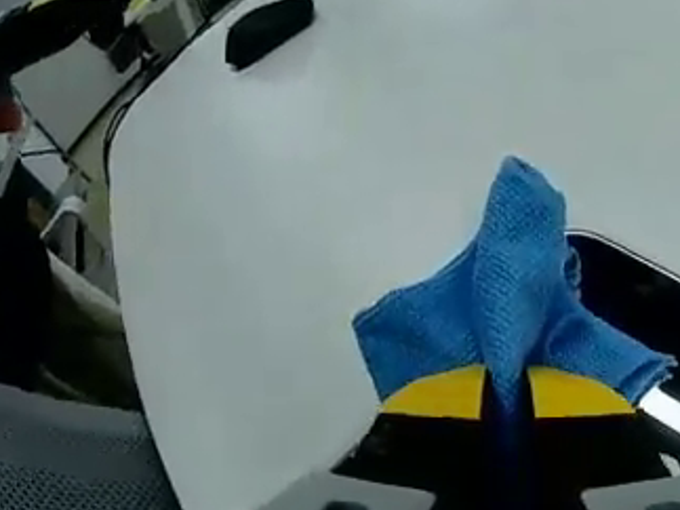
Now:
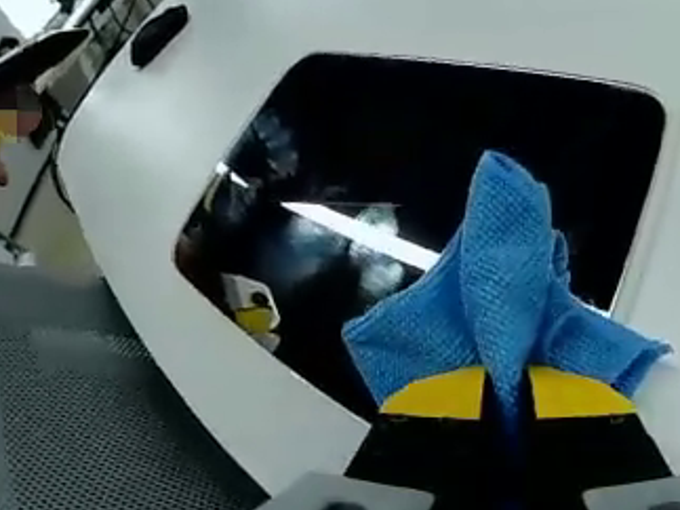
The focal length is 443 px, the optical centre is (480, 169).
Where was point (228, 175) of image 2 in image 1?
hidden
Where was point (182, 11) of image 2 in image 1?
[305, 5]
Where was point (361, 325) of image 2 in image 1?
moved
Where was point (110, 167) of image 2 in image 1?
[169, 229]
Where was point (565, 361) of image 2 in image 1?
on the gripper
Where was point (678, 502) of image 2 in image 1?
on the gripper
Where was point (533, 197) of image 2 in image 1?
moved
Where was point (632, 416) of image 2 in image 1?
on the gripper
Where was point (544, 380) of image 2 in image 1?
on the gripper
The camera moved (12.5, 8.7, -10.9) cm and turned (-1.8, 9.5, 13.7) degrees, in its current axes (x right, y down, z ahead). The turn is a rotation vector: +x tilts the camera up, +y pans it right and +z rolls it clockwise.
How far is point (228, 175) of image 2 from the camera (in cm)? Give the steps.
In image 1: hidden, so can't triangulate
Depth by eye ≈ 22.9 cm
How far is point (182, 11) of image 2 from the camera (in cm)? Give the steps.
In image 1: (305, 5)
Lens distortion: too large to triangulate
Depth by eye ≈ 44.1 cm
